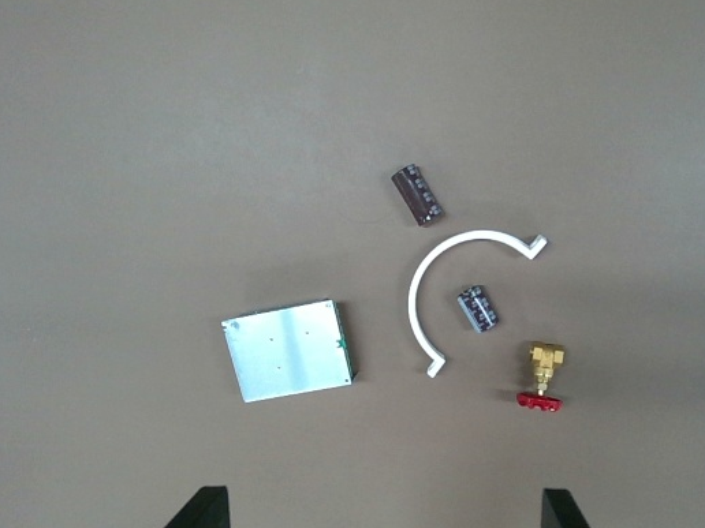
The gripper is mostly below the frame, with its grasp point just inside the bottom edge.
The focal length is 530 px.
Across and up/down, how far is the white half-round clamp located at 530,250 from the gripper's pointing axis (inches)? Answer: right by 5.1 inches, then up by 3.9 inches
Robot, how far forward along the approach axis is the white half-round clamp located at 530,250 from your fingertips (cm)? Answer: 41.6 centimetres
